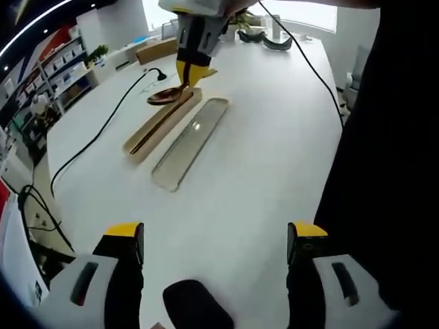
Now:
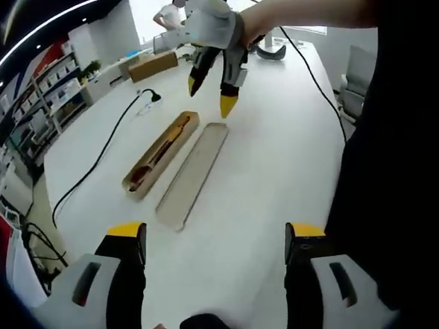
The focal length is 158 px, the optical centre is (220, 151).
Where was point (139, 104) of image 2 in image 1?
[145, 81]
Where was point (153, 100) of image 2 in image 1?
[159, 79]
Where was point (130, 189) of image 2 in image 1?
[129, 153]
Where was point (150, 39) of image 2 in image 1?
[159, 26]
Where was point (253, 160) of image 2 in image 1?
[250, 132]
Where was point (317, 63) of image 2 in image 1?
[323, 57]
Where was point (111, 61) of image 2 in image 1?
[118, 46]
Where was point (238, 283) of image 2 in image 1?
[226, 250]
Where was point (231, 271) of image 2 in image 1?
[219, 237]
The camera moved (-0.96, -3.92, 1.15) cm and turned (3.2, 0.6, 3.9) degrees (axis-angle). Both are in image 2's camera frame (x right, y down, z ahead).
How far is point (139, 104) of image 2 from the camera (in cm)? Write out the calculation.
Same point in image 1: (145, 81)
Lens distortion: too large to triangulate
Estimated depth ≈ 53.4 cm
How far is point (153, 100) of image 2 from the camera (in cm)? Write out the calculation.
Same point in image 1: (159, 79)
Lens distortion: too large to triangulate
Estimated depth ≈ 51.4 cm
